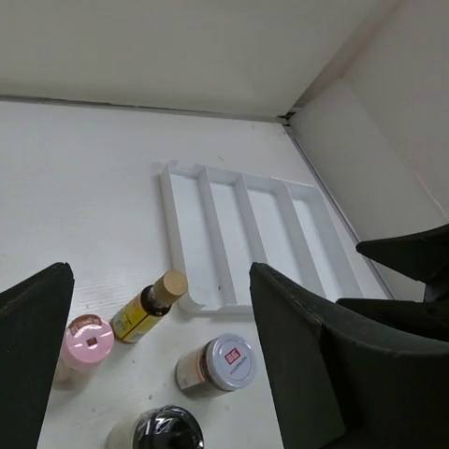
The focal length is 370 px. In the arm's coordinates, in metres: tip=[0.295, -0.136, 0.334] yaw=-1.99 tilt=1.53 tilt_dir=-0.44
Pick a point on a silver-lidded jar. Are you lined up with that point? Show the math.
Silver-lidded jar: pixel (219, 369)
Spot straight below the gripper: (43, 409)
Offset right in the picture ≈ 0.164 m
Offset up in the picture ≈ 0.037 m
Picture right, in the arm's axes = (cos(yaw), sin(yaw)) = (cos(-1.99), sin(-1.99)) = (-0.407, -0.913)
Picture up, in the arm's axes = (-sin(yaw), cos(yaw)) = (0.913, -0.407)
Move = offset right · picture right + offset up · picture up = 0.164 · (-0.407, -0.913) + 0.037 · (0.913, -0.407) = (-0.033, -0.165) m
Goal = tip + move = (0.295, -0.136) + (-0.033, -0.165) = (0.262, -0.301) m
Length of the move = √((-0.033)² + (-0.165)²) = 0.168 m
Lined up (within 0.02 m)? 0.168 ≥ 0.02, so no
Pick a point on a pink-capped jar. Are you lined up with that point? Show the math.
Pink-capped jar: pixel (88, 341)
Spot straight below the gripper: (43, 409)
Offset right in the picture ≈ 0.017 m
Offset up in the picture ≈ 0.043 m
Picture right, in the arm's axes = (cos(yaw), sin(yaw)) = (cos(-1.99), sin(-1.99)) = (-0.407, -0.913)
Picture up, in the arm's axes = (-sin(yaw), cos(yaw)) = (0.913, -0.407)
Move = offset right · picture right + offset up · picture up = 0.017 · (-0.407, -0.913) + 0.043 · (0.913, -0.407) = (0.032, -0.033) m
Goal = tip + move = (0.295, -0.136) + (0.032, -0.033) = (0.327, -0.169) m
Length of the move = √(0.032² + (-0.033)²) = 0.046 m
Lined up (within 0.02 m)? 0.046 ≥ 0.02, so no
